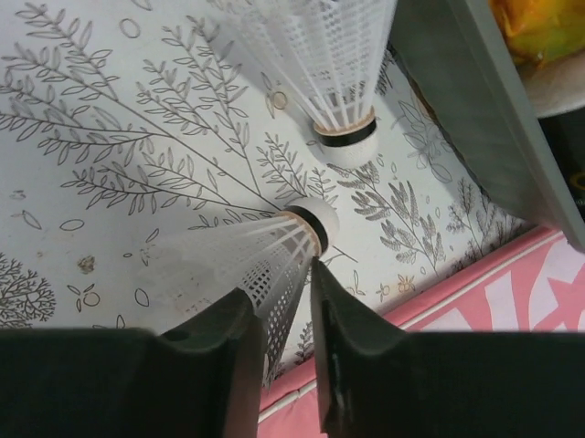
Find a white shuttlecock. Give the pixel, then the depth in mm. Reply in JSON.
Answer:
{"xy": [256, 251], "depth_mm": 133}

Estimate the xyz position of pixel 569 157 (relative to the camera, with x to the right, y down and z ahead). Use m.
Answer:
(0.126, -0.030, 0.162)

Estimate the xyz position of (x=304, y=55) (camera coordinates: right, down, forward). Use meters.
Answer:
(0.004, -0.055, 0.117)

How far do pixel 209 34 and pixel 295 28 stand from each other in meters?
0.046

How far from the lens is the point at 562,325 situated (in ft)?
0.889

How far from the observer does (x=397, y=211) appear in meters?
0.202

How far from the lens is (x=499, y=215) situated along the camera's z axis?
25.1 cm

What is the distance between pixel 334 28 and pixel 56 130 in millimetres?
98

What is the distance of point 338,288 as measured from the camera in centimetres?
11.1

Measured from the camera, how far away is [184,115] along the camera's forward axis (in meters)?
0.139

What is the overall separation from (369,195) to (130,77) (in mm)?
124

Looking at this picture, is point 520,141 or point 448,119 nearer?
point 520,141

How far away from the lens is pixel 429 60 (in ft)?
0.515

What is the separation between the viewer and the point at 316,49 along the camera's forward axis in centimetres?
11.6

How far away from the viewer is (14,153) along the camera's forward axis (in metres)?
0.116

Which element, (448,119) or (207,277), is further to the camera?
(448,119)

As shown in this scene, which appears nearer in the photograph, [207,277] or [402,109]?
[207,277]

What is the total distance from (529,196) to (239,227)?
151mm
